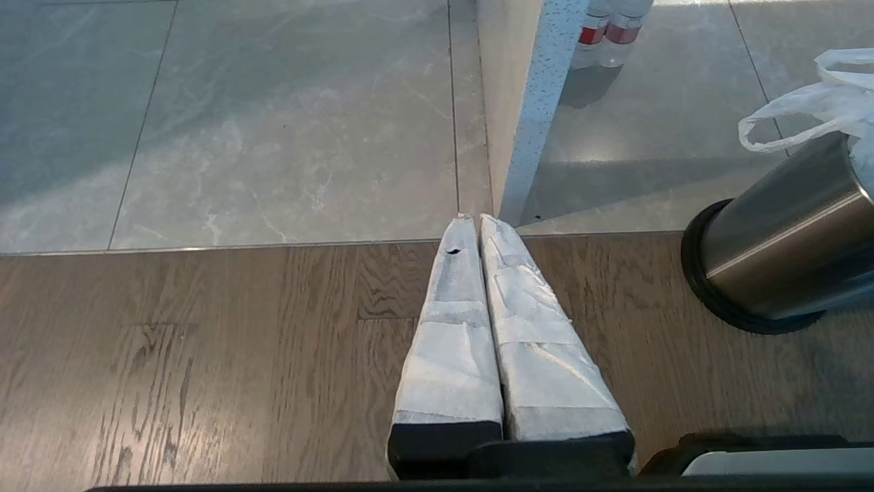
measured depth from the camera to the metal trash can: 52.3 cm
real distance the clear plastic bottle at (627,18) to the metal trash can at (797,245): 49.9 cm
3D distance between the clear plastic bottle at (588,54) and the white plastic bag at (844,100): 48.2 cm
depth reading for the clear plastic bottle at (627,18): 78.9 cm
